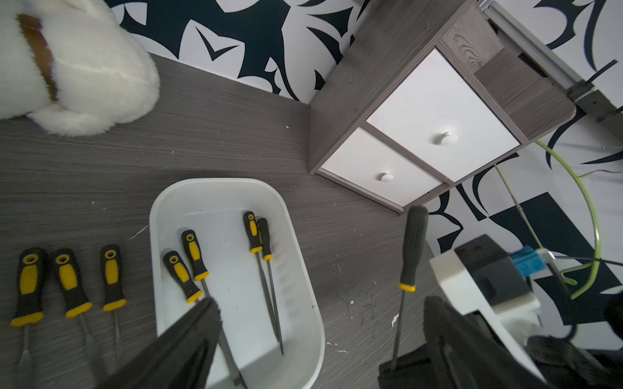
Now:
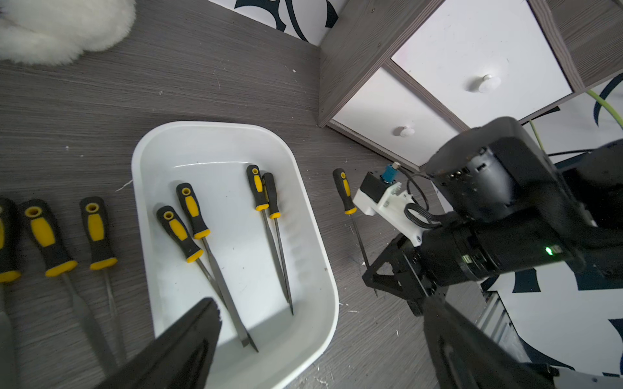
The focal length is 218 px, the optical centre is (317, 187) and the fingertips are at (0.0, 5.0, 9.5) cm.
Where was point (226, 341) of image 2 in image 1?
[218, 381]
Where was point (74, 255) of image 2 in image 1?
[90, 298]
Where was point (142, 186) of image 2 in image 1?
[157, 234]
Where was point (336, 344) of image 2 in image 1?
[325, 385]
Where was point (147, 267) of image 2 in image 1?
[157, 308]
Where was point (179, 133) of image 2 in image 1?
[189, 188]
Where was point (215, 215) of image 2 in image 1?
[214, 258]
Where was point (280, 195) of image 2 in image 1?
[272, 238]
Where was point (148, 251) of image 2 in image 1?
[158, 292]
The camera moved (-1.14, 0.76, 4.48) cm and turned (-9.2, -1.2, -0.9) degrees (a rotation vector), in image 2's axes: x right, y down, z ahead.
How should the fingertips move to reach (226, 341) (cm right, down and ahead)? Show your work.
Same point in image 1: (218, 381)
Lens distortion: small, but non-square pixels can throw off triangulation
Depth ≈ 22.1 cm
Right of the camera ≈ -9.3 cm
Down from the camera ≈ 14.7 cm
From the fingertips = (right, down, depth) - fingertips = (-9.3, 14.7, 22.1) - (0.0, 5.0, 9.5) = (-9.3, 9.7, 12.6) cm
Between the fingers? no
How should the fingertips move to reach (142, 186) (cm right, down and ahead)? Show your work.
Same point in image 1: (157, 234)
Lens distortion: small
Corrected for the turn = (157, 234) rotated by (9.2, 1.2, 0.9) degrees = (167, 196)
Parallax in x = 167 - 142 = 25 px
Pixels from centre = 167 - 317 = -150 px
Depth = (focal length · move right - pixels from centre · move ahead) / parallax = (218 · (-1.14) - (-150) · 4.48) / 25 = (-248.52 - (-672)) / 25 = 423.48 / 25 = 16.9 cm
Right of the camera = (x - centre x) · depth / focal length = (142 - 317) · 16.9 / 218 = -13.6 cm
Down from the camera = (y - centre y) · depth / focal length = (186 - 187) · 16.9 / 218 = -0.1 cm
From the fingertips = (right, down, depth) - fingertips = (-13.6, -0.1, 16.9) - (0.0, 5.0, 9.5) = (-13.6, -5.1, 7.4) cm
Between the fingers? no
